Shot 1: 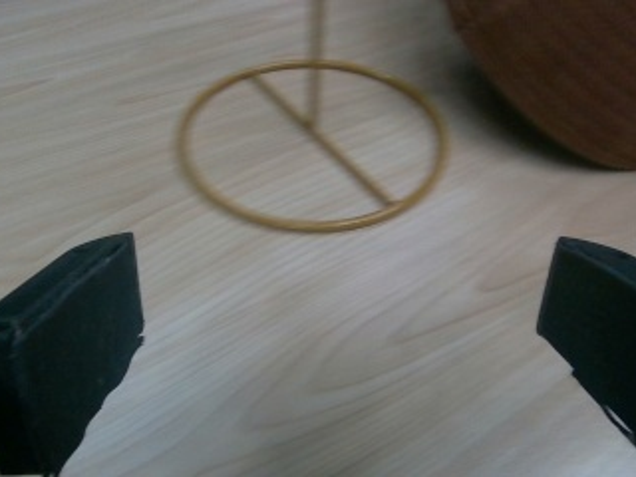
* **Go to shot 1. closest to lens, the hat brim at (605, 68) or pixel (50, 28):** The hat brim at (605, 68)
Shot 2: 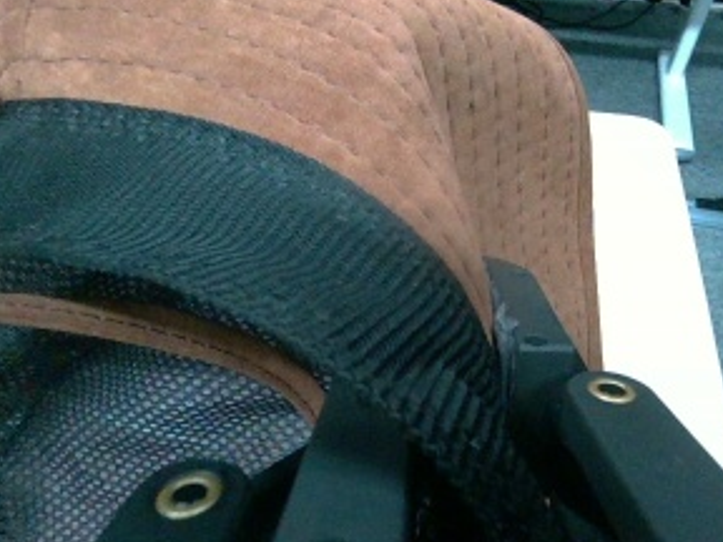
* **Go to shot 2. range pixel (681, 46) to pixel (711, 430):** 1.553 meters
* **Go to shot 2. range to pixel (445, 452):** 0.060 meters
